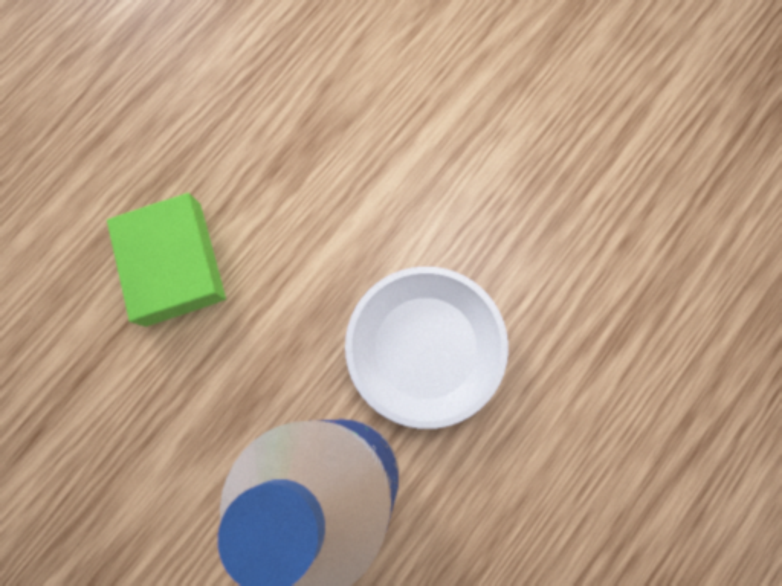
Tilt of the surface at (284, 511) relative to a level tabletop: 0°
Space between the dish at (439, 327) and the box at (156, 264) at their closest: 8.4 centimeters
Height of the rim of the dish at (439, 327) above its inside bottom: 1.3 centimeters
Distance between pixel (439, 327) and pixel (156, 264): 18.0 centimeters
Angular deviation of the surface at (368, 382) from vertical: 45°
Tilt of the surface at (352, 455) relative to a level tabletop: 59°
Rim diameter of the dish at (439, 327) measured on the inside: 8.9 centimeters
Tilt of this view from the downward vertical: 13°
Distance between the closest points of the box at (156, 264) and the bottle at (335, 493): 10.1 centimeters
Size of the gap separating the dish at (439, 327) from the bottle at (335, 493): 1.0 centimeters
